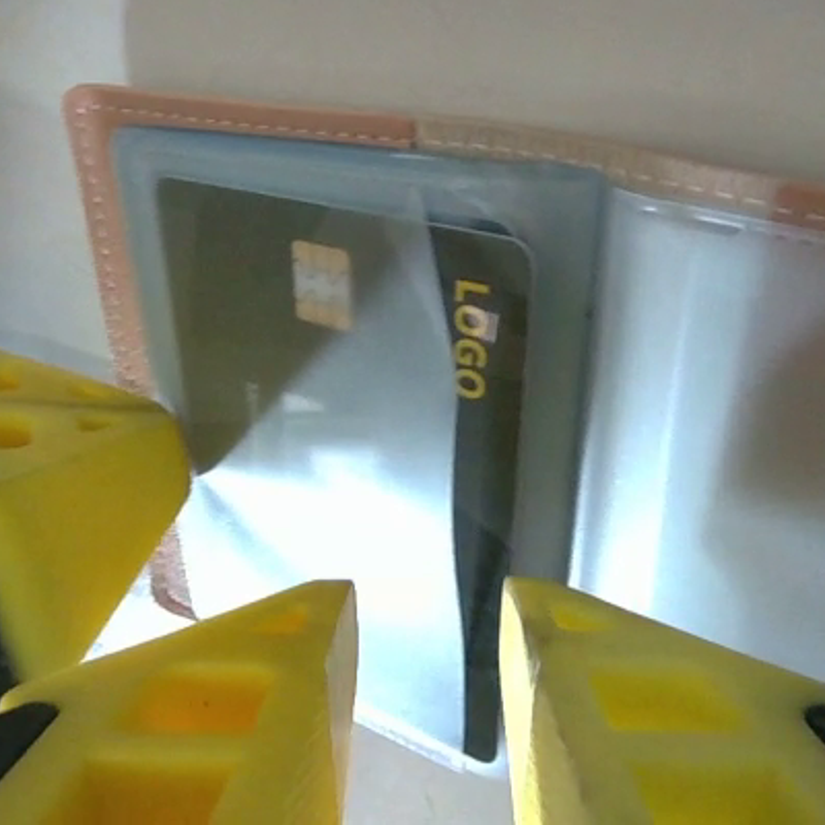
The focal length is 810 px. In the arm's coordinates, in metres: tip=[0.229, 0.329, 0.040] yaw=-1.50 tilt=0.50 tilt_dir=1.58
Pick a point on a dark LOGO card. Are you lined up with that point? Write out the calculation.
Dark LOGO card: pixel (475, 454)
Spot straight below the gripper: (482, 549)
Error right in the picture ~ -0.002 m
Error up in the picture ~ 0.014 m
Picture right, in the arm's axes = (cos(yaw), sin(yaw)) = (cos(-1.50), sin(-1.50)) = (0.071, -0.997)
Picture up, in the arm's axes = (-sin(yaw), cos(yaw)) = (0.997, 0.071)
Move = error right * picture right + error up * picture up = -0.002 * (0.071, -0.997) + 0.014 * (0.997, 0.071) = (0.014, 0.003) m
New position = tip + move = (0.229, 0.329) + (0.014, 0.003) = (0.243, 0.332) m
Distance to move = sqrt(0.014**2 + 0.003**2) = 0.014 m
Lined up (within 0.02 m)? 0.014 < 0.02, so yes
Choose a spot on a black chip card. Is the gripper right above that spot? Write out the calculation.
Black chip card: pixel (258, 331)
Spot straight below the gripper: (482, 549)
Error right in the picture ~ -0.034 m
Error up in the picture ~ 0.023 m
Picture right, in the arm's axes = (cos(yaw), sin(yaw)) = (cos(-1.50), sin(-1.50)) = (0.071, -0.997)
Picture up, in the arm's axes = (-sin(yaw), cos(yaw)) = (0.997, 0.071)
Move = error right * picture right + error up * picture up = -0.034 * (0.071, -0.997) + 0.023 * (0.997, 0.071) = (0.021, 0.036) m
New position = tip + move = (0.229, 0.329) + (0.021, 0.036) = (0.250, 0.365) m
Distance to move = sqrt(0.021**2 + 0.036**2) = 0.042 m
Lined up (within 0.02 m)? 0.042 >= 0.02, so no
